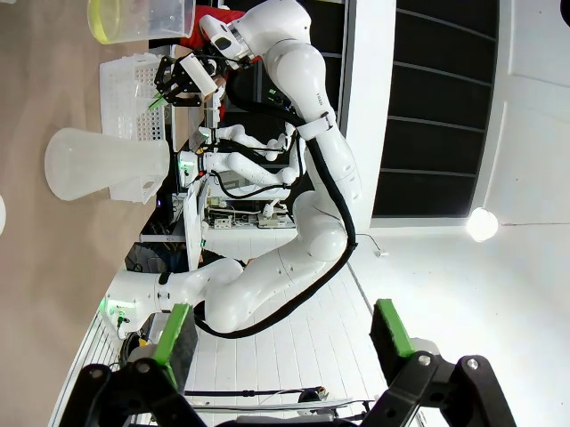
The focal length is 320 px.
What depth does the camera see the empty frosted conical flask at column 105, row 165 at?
1.3 ft

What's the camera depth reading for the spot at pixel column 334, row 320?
11.7 ft

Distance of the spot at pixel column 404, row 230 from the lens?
17.5 ft

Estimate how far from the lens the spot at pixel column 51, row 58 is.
1.0 ft

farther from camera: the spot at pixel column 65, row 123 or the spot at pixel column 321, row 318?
the spot at pixel column 321, row 318

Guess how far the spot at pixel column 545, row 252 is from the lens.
11.3 ft

